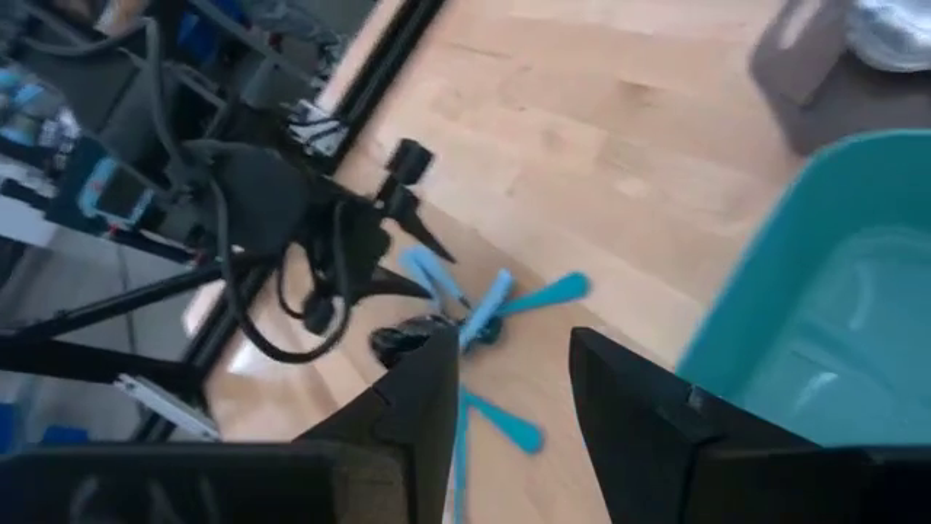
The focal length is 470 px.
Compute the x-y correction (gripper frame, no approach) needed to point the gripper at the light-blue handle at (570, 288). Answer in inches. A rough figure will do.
Right 3 in, down 4 in

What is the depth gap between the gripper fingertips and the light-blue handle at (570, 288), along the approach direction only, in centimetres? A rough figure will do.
About 25 cm

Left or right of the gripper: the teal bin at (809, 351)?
Right

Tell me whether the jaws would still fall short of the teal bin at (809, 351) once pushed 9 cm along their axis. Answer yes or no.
Yes

